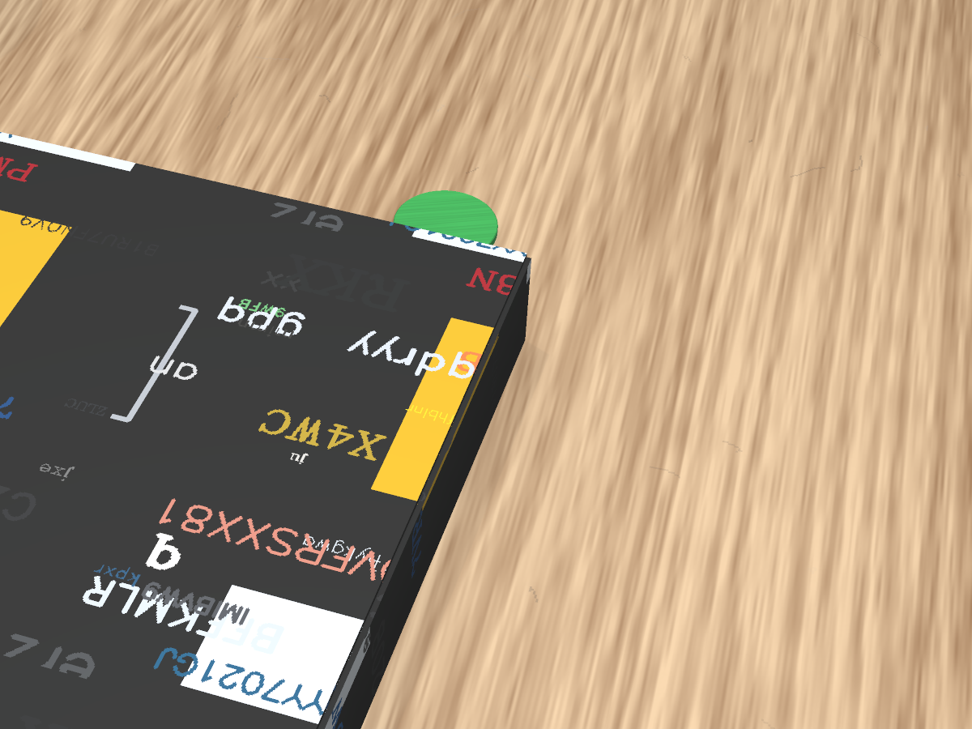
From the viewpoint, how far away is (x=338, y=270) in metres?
0.366

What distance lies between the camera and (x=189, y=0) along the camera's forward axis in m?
0.471

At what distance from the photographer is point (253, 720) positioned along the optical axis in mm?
292

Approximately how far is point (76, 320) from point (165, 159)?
3.19 inches

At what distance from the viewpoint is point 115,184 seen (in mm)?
382

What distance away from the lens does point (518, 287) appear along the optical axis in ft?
1.203

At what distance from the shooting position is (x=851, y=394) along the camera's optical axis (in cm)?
38.1

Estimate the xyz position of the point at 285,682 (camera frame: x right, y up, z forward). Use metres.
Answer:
(-0.031, -0.050, 0.297)

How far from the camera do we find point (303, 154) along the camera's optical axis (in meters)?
0.429

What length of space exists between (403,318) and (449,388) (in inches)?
0.79

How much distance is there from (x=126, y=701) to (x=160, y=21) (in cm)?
21.9

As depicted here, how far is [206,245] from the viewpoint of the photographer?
1.215ft

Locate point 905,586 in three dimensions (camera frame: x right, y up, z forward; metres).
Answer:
(0.076, -0.040, 0.346)

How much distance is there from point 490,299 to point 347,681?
91 millimetres

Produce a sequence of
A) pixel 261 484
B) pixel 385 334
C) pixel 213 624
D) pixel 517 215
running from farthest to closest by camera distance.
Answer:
pixel 517 215
pixel 385 334
pixel 261 484
pixel 213 624

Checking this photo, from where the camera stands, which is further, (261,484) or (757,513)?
(757,513)

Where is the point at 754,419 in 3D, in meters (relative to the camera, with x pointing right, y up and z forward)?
(0.053, -0.011, 0.375)

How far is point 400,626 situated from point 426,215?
0.112 meters

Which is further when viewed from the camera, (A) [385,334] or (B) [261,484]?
(A) [385,334]

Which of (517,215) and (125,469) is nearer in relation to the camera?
(125,469)

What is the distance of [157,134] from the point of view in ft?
1.417

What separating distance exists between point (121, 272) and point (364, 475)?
0.070 meters

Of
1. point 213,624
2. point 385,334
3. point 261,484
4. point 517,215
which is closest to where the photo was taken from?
point 213,624
